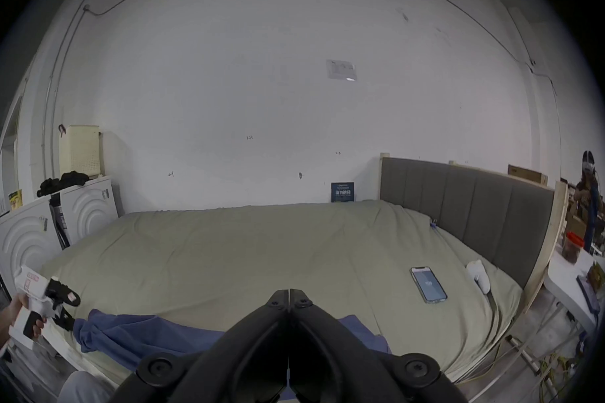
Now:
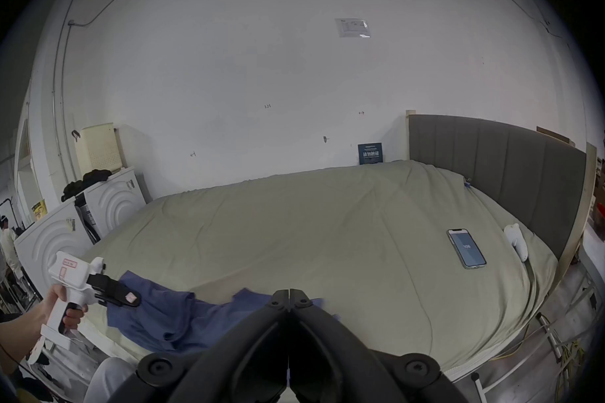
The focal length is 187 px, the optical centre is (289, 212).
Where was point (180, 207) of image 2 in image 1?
[152, 227]
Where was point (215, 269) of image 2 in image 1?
[185, 296]
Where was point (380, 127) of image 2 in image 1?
[354, 167]
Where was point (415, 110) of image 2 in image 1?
[389, 153]
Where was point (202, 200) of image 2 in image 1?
[175, 223]
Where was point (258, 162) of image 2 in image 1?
[233, 191]
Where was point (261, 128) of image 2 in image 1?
[240, 158]
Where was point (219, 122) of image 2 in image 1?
[201, 147]
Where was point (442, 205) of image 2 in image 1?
[407, 245]
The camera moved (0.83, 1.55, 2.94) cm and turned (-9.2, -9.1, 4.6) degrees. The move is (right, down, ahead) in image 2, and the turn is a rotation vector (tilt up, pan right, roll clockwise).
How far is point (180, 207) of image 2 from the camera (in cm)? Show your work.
In image 1: (152, 227)
Lens distortion: too large to triangulate
Depth ≈ 96.7 cm
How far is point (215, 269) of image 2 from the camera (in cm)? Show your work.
In image 1: (185, 296)
Lens distortion: too large to triangulate
Depth ≈ 45.4 cm
